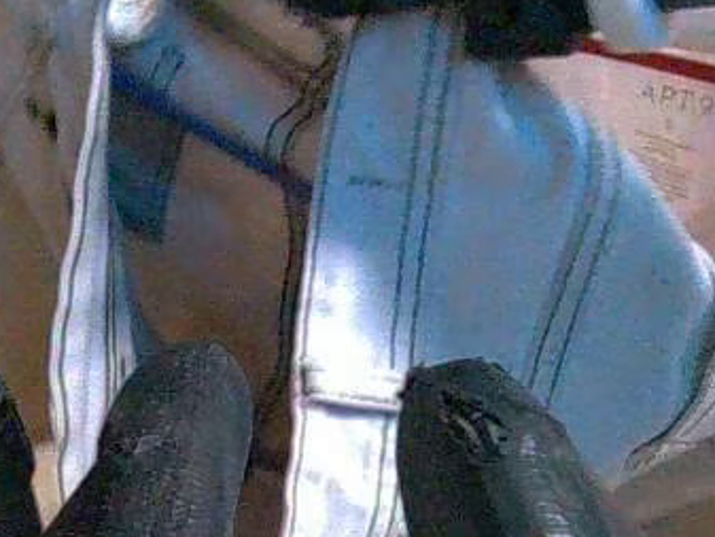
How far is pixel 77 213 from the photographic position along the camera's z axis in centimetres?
26.1

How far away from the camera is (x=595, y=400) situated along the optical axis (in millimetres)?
274

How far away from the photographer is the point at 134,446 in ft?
0.237

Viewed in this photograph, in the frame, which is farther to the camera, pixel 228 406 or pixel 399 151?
pixel 399 151

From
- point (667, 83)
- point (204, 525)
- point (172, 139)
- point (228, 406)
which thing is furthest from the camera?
point (667, 83)

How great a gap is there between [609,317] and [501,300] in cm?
3.2

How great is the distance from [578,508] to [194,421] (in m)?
0.034

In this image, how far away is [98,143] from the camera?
0.257 meters

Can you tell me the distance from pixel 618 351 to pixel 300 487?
0.103m

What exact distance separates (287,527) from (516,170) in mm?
117

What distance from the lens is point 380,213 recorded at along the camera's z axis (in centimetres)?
24.6

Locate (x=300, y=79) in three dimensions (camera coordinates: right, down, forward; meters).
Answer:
(-0.018, -0.059, 0.276)

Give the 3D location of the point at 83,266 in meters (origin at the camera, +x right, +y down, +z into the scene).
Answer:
(-0.085, -0.001, 0.263)

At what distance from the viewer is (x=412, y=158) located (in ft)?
0.795

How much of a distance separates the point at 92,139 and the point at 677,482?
0.740ft

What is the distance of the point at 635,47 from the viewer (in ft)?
0.651

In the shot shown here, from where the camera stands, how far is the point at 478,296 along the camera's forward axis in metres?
0.257

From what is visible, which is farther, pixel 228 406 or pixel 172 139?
pixel 172 139

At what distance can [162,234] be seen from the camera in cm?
31.9

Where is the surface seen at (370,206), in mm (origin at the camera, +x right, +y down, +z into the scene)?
(3, -17, 246)

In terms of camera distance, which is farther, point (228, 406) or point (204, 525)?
point (228, 406)

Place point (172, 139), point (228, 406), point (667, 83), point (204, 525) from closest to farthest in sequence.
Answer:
point (204, 525) < point (228, 406) < point (172, 139) < point (667, 83)

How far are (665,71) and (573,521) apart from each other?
35.1 cm
